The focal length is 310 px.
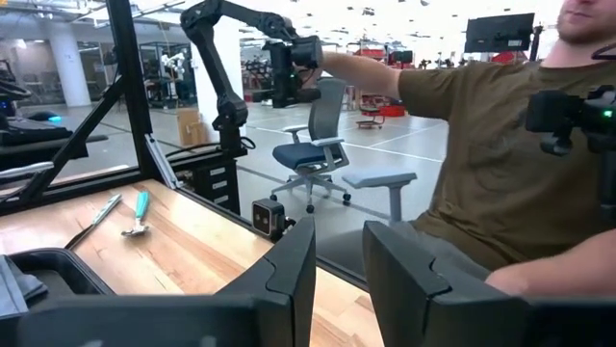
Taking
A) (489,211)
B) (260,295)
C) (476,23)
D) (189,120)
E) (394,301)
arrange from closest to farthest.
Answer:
(260,295)
(394,301)
(489,211)
(476,23)
(189,120)

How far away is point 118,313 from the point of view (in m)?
0.04

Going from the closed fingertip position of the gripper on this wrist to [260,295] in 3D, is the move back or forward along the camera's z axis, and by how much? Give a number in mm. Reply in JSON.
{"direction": "back", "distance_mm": 52}

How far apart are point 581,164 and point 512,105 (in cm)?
14.1

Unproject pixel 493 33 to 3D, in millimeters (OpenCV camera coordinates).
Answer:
(1542, -1205, 2606)

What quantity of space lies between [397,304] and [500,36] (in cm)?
320.0

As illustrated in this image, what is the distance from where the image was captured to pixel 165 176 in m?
0.69

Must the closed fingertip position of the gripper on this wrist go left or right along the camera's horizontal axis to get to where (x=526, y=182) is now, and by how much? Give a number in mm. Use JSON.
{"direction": "right", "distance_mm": 348}

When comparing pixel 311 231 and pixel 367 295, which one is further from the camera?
pixel 367 295

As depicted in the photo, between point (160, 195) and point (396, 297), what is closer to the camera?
point (396, 297)

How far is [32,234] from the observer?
490 millimetres

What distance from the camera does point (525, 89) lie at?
53.0cm

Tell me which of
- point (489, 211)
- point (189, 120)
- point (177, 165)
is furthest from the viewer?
point (189, 120)

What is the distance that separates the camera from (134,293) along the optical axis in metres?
0.36

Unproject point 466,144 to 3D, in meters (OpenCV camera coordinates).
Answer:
(0.305, -0.062, 0.608)

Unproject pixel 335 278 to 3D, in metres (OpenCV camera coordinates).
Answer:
(0.030, 0.126, 0.384)

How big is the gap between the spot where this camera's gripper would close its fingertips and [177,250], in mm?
399

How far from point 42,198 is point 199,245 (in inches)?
15.07

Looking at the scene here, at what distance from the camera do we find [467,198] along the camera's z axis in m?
0.60

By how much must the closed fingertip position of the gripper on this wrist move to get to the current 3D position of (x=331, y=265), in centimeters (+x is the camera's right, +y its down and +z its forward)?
(1.7, 9.7, 29.7)

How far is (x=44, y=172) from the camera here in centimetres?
59.2

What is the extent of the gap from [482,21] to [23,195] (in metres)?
3.16

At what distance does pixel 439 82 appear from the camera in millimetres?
636

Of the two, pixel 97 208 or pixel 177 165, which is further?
pixel 177 165

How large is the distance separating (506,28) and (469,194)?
266.8 cm

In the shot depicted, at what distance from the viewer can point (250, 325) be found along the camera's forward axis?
3.6cm

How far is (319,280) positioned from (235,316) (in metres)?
0.36
